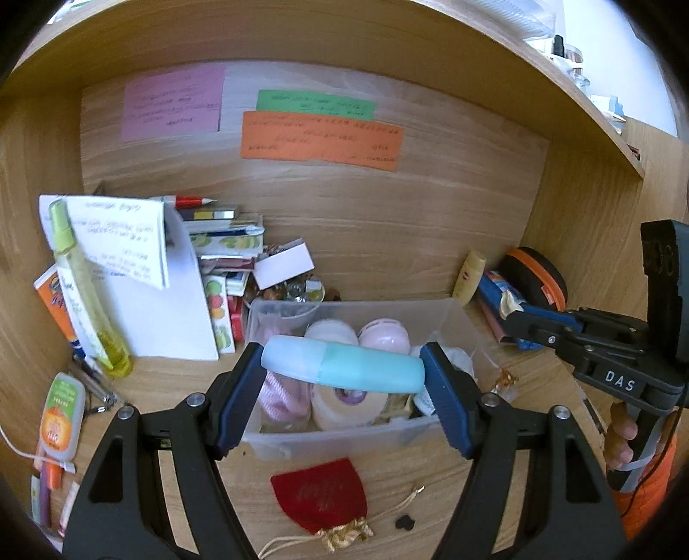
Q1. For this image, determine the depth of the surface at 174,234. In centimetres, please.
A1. Roughly 18.8 cm from the viewpoint.

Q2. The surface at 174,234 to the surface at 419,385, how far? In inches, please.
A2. About 8.3 in.

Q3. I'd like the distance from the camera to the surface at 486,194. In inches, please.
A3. 15.4 in.

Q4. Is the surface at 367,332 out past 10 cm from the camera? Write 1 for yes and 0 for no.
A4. 1

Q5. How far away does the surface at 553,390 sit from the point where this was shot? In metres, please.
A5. Its depth is about 0.294 m.

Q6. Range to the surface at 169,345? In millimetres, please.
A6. I'd say 263 mm.

